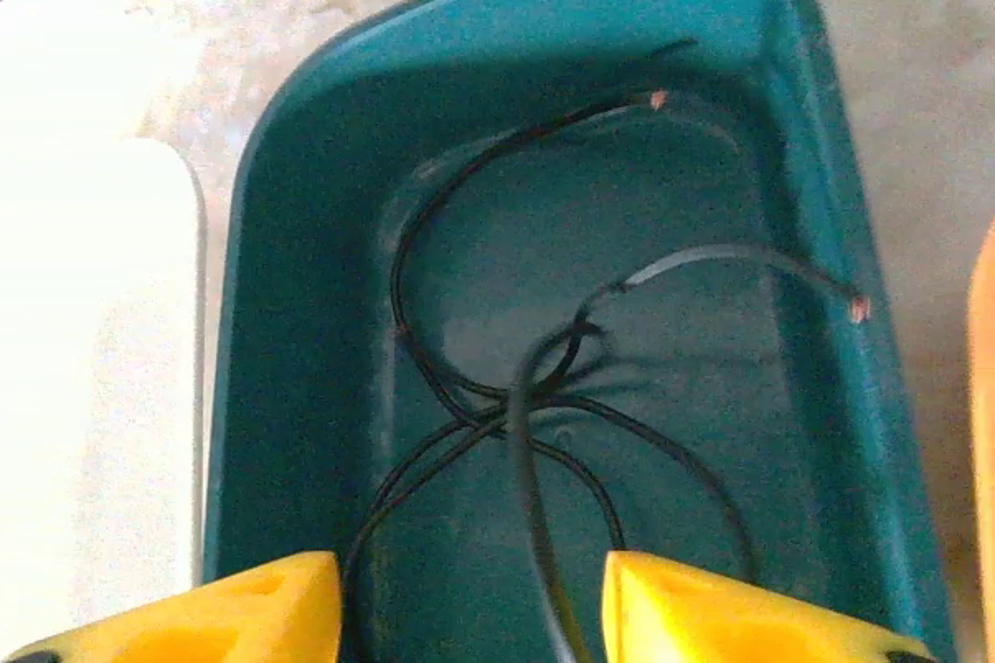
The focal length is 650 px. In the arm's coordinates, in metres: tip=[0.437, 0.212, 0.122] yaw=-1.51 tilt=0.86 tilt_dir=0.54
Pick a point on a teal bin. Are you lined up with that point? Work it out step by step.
Teal bin: at (743, 365)
Spot straight below the gripper: (646, 559)
Error right in the picture ≈ 0.032 m
Error up in the picture ≈ 0.051 m
Picture right, in the arm's axes = (cos(yaw), sin(yaw)) = (cos(-1.51), sin(-1.51)) = (0.061, -0.998)
Picture up, in the arm's axes = (-sin(yaw), cos(yaw)) = (0.998, 0.061)
Move = error right · picture right + error up · picture up = 0.032 · (0.061, -0.998) + 0.051 · (0.998, 0.061) = (0.053, -0.029) m
Goal = tip + move = (0.437, 0.212) + (0.053, -0.029) = (0.490, 0.183) m
Length of the move = √(0.053² + (-0.029)²) = 0.060 m
Lined up (within 0.02 m)? 0.060 ≥ 0.02, so no
